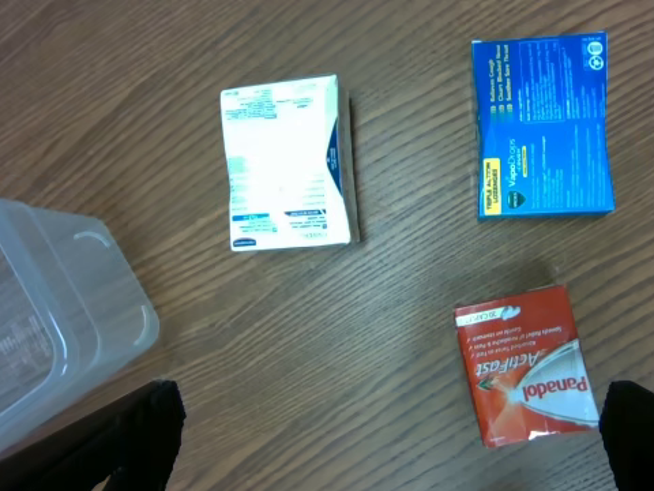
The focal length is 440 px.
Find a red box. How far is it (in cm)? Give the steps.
Pixel: (530, 389)
Opposite edges: (509, 297), (542, 435)
Size in pixels = √((542 - 509)² + (435 - 297)²) = 142 px
Physical size ≈ 8.5 cm
Distance from the camera = focal length · physical size / size in pixels = 440 · 8.5 / 142 = 26.3 cm
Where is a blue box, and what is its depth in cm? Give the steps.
Pixel: (540, 75)
Opposite edges: (539, 38), (546, 214)
Size in pixels = √((546 - 539)² + (214 - 38)²) = 176 px
Physical size ≈ 11.1 cm
Distance from the camera = focal length · physical size / size in pixels = 440 · 11.1 / 176 = 27.8 cm
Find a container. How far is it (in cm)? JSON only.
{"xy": [55, 315], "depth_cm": 23.7}
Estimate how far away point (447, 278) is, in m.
0.307
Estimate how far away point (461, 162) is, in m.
0.309
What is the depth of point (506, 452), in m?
0.298
